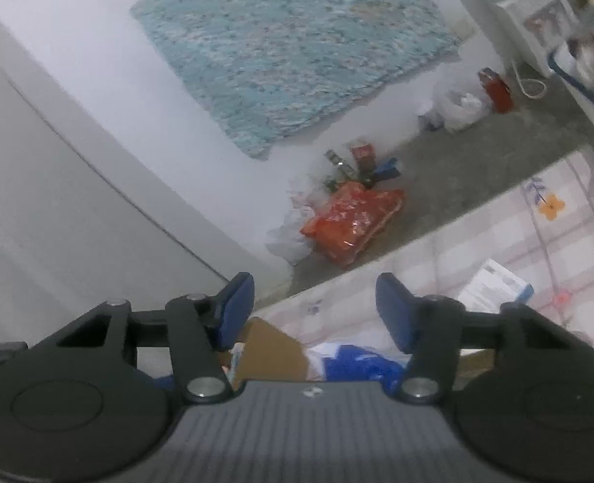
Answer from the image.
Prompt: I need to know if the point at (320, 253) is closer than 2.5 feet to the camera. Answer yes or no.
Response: No.

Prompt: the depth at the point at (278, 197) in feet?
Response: About 6.6 feet.

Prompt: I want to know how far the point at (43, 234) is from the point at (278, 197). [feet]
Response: About 4.2 feet.

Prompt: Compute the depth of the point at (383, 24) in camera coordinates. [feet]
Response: About 4.3 feet.

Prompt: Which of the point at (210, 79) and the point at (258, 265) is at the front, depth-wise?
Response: The point at (210, 79).

